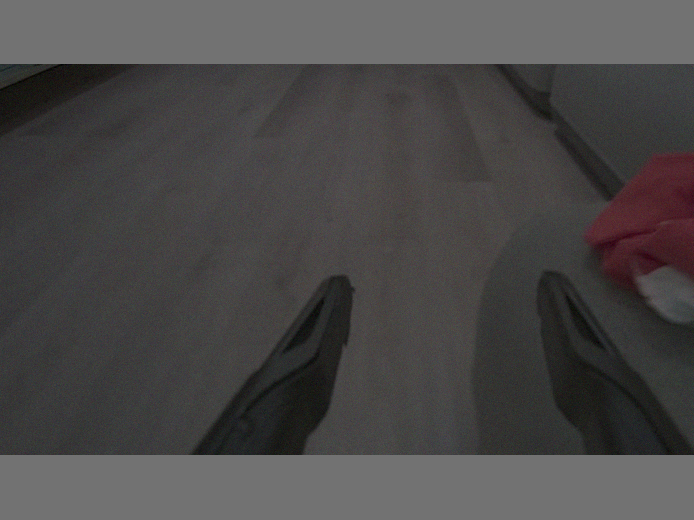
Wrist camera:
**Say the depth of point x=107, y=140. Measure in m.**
1.67 m.

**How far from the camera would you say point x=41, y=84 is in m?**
2.28 m.

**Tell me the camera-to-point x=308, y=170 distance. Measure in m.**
1.40 m.

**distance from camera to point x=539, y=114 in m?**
1.74 m.

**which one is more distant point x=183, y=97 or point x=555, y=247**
Point x=183, y=97.

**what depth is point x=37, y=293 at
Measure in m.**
1.00 m.

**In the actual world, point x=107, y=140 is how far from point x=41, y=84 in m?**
0.93 m.

